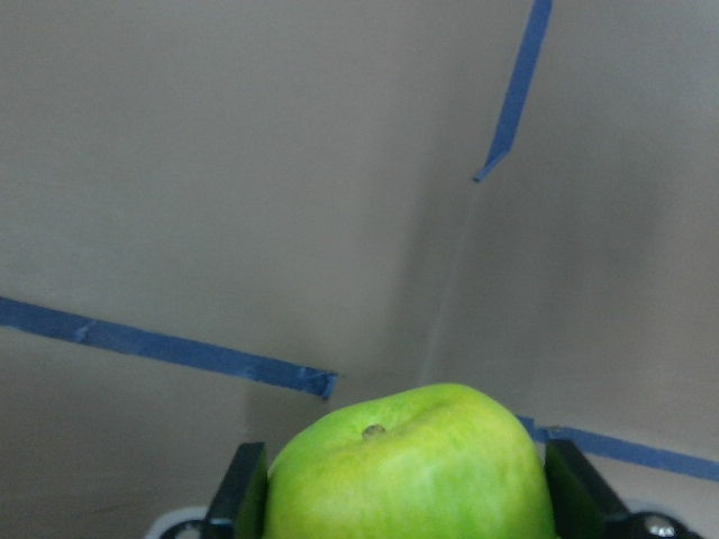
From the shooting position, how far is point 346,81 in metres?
0.208

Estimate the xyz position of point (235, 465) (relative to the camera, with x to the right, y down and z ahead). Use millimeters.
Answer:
(-33, 50, 134)

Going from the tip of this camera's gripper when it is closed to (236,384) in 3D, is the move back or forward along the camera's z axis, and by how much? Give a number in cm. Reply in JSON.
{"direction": "forward", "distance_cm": 4.1}

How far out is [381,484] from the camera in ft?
0.396

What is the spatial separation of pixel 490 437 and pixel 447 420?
0.012 meters

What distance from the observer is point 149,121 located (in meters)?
0.190

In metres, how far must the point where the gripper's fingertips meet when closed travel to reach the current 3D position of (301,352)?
0.065

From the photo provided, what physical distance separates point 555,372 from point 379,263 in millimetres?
98

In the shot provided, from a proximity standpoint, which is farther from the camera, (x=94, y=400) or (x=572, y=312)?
(x=572, y=312)

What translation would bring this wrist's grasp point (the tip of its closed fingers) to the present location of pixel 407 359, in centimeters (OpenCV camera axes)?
(0.6, -2.0, 5.8)

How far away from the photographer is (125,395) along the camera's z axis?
0.191 metres

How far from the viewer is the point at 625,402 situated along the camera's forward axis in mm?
248

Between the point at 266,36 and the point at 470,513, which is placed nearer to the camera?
the point at 470,513

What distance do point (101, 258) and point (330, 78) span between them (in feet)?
0.362

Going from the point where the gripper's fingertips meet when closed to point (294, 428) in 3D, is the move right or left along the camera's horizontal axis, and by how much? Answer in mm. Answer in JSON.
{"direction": "left", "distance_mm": 39}

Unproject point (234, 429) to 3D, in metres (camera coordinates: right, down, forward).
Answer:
(-0.050, 0.061, 0.201)

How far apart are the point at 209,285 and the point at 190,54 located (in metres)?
0.086

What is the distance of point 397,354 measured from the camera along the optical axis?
8.56 inches

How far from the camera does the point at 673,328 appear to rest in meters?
0.254

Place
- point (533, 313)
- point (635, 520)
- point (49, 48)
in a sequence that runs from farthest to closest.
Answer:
1. point (533, 313)
2. point (49, 48)
3. point (635, 520)

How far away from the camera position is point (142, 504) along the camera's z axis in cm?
19.3

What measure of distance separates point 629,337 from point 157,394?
0.690 feet

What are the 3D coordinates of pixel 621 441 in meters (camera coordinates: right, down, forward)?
(0.124, 0.081, 0.248)

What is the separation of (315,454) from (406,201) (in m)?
0.115

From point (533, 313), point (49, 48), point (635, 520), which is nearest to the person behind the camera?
point (635, 520)

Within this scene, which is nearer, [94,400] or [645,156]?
[94,400]

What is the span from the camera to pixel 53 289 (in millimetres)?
184
